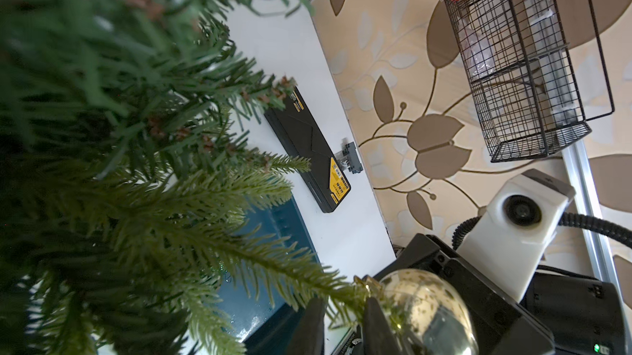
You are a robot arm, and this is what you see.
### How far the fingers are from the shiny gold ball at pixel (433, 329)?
Roughly 4.8cm.

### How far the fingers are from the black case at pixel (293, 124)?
Roughly 41.1cm.

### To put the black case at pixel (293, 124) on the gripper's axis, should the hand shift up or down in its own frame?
Down.

